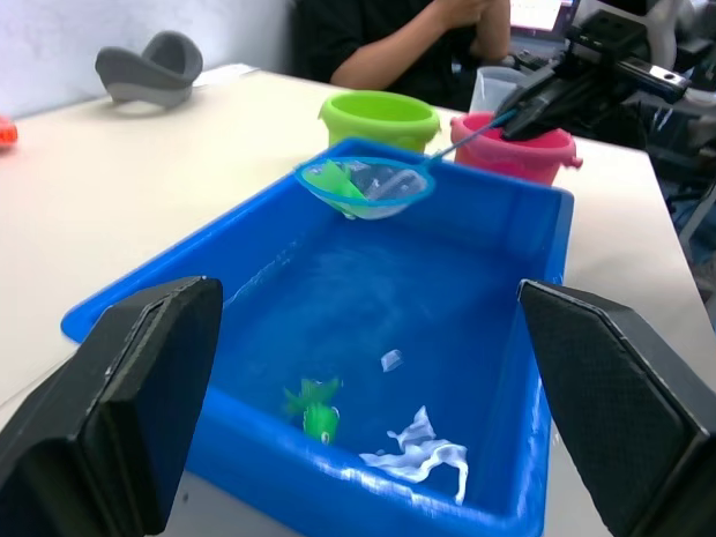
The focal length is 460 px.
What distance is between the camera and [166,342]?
0.208 feet

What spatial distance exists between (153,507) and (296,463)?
6.1cm

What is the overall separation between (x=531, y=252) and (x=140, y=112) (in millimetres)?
518

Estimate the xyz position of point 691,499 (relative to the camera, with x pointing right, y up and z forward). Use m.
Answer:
(0.040, -0.028, 0.054)

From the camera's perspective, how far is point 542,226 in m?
0.288

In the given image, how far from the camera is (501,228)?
1.004 ft

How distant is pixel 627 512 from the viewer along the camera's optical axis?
0.061 m

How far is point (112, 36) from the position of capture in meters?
0.604

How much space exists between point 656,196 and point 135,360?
53.2cm

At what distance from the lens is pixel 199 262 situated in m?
0.219

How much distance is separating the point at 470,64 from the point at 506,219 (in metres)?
0.795

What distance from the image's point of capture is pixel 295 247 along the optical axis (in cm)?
31.0

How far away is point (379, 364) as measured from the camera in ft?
0.760

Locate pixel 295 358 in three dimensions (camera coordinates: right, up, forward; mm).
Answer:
(-32, -46, 233)

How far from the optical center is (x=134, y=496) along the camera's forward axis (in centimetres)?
6.0

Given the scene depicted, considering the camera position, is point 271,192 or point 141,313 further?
point 271,192

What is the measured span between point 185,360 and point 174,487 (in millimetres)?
19

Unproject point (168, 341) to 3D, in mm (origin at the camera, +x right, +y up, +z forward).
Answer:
(-27, -10, 64)

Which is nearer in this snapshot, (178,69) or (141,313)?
(141,313)

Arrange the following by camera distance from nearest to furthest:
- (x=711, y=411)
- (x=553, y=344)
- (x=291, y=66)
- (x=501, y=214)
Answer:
(x=711, y=411) < (x=553, y=344) < (x=501, y=214) < (x=291, y=66)

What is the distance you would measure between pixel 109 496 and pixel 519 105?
10.49 inches

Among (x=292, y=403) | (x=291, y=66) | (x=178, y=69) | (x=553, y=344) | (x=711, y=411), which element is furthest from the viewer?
(x=291, y=66)

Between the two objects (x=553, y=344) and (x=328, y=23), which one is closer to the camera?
(x=553, y=344)
